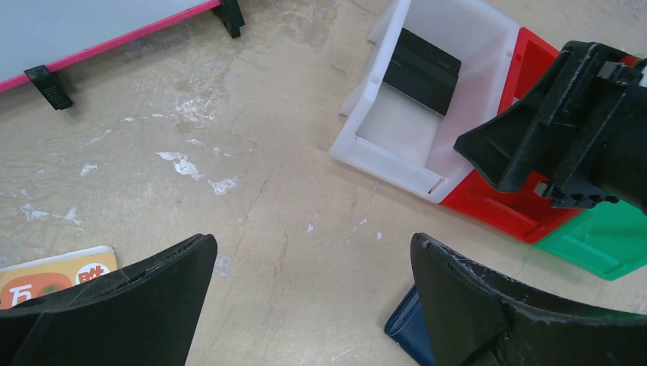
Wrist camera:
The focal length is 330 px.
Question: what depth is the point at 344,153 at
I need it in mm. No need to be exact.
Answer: 295 mm.

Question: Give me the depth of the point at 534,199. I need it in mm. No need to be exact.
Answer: 317 mm.

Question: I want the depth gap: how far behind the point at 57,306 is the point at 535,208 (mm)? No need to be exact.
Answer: 254 mm.

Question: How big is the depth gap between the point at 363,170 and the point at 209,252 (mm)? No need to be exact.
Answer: 169 mm.

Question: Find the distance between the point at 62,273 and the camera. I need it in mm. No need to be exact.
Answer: 242 mm.

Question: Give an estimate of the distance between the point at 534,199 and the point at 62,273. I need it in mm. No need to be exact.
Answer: 409 mm.

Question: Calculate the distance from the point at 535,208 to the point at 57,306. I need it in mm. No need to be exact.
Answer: 364 mm.

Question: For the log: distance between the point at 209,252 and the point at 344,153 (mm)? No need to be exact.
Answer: 178 mm.

